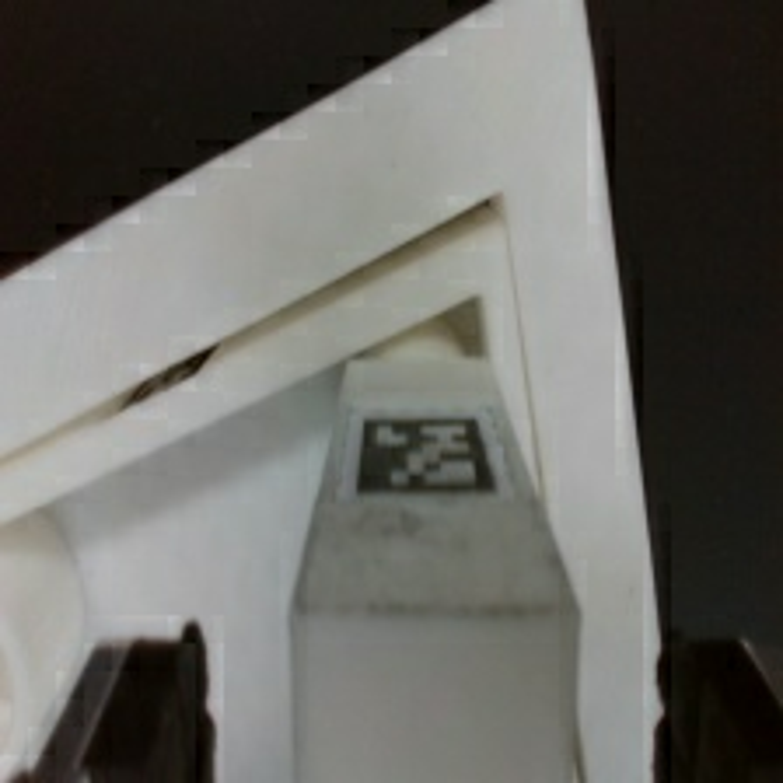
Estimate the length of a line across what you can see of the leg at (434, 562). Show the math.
Physical span ~ 3.0 cm
Edges: (305, 562), (557, 562)
Span in pixels = 557 - 305 = 252 px
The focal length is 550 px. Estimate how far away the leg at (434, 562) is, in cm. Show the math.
Distance = focal length * physical span / span in pixels = 550 * 3.0 / 252 = 6.5 cm
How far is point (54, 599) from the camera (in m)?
0.15
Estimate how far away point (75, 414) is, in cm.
12.0
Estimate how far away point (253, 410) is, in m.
0.15
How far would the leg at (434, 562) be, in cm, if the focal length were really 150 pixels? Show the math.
Distance = focal length * physical span / span in pixels = 150 * 3.0 / 252 = 1.8 cm
